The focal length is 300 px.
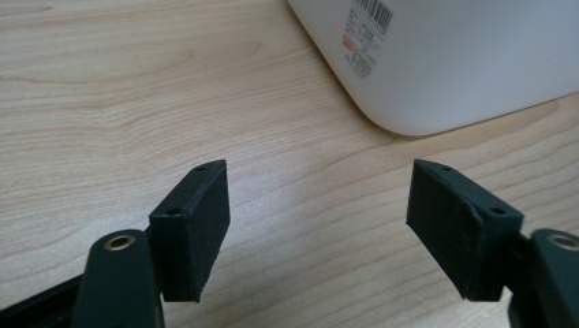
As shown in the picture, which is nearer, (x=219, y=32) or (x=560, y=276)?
(x=560, y=276)

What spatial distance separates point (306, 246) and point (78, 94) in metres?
0.14

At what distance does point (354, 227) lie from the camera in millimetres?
136

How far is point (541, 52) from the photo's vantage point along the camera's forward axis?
4.91 inches

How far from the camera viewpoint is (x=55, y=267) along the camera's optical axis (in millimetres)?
111

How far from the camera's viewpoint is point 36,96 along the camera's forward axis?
149 mm

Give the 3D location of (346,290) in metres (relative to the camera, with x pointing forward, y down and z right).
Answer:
(0.121, 0.051, 0.023)

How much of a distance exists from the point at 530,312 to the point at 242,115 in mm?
137

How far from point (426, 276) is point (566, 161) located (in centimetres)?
12.4

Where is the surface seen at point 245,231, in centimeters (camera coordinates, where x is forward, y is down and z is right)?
(12.8, 2.9, -1.9)

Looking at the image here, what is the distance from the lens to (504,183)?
0.525 feet

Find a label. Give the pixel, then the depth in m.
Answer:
(368,34), 0.132 m

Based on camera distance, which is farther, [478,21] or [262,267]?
[262,267]

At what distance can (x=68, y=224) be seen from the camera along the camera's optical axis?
0.12 metres

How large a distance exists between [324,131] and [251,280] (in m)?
0.09

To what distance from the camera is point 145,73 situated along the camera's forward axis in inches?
6.57

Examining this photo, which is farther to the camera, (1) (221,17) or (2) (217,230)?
(1) (221,17)

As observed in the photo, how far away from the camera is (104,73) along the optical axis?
0.534 feet
